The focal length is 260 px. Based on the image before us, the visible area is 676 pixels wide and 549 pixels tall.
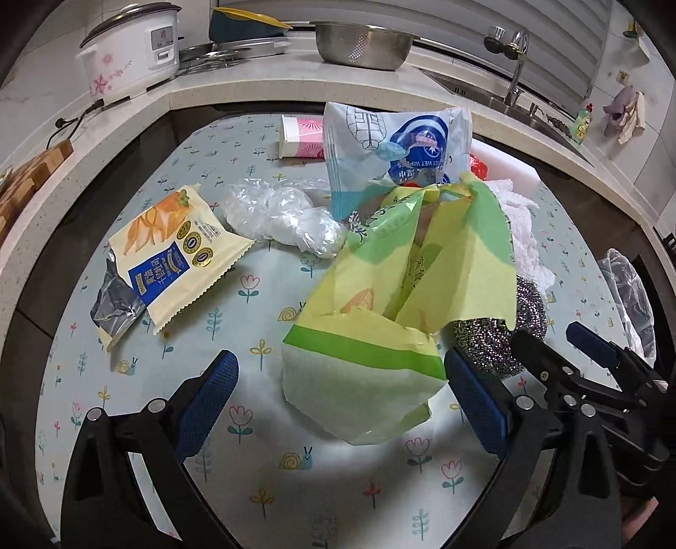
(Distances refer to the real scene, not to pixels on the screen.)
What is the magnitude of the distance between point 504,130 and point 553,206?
6.85 inches

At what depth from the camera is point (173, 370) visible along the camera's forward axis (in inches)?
5.51

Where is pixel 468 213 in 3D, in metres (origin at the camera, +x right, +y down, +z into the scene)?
(0.058, -0.027, 0.105)

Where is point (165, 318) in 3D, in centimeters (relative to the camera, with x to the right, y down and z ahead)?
(-10.8, 2.8, 13.5)

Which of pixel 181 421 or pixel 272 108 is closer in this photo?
pixel 181 421

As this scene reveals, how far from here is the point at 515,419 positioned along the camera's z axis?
5.8 centimetres

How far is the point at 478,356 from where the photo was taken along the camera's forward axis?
0.14m

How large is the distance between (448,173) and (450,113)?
0.05m

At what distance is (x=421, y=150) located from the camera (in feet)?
0.49

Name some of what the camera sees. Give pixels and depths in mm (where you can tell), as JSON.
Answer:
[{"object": "floral tablecloth", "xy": [262, 473], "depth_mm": 111}, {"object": "yellow-green bag", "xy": [380, 321], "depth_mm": 89}, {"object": "silver foil scrap", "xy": [114, 304]}]

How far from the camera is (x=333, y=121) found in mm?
149

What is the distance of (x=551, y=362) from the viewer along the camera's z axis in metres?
0.10

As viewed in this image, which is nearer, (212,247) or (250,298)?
(212,247)

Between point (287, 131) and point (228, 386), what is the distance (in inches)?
9.99

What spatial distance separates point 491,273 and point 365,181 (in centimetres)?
10.7

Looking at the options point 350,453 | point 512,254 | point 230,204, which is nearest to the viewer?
point 512,254

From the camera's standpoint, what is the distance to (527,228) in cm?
17.2

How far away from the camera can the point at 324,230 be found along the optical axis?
19.0 centimetres
